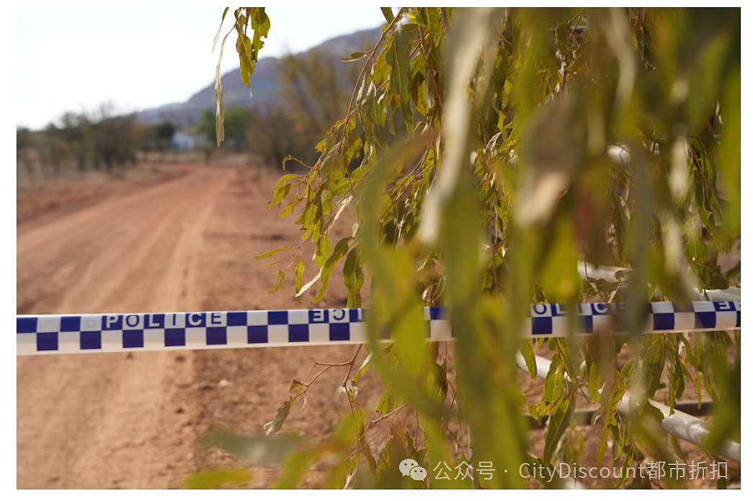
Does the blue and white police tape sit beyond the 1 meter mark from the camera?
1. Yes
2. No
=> 1
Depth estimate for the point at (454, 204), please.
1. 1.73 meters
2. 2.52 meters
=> 1
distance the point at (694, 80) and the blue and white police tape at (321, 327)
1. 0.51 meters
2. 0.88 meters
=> 2
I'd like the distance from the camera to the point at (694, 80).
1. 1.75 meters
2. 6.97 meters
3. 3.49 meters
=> 1
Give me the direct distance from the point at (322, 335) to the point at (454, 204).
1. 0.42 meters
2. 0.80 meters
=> 1
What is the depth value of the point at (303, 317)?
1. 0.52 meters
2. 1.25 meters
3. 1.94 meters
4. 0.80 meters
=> 3
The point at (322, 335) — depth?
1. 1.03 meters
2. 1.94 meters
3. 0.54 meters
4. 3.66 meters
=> 2
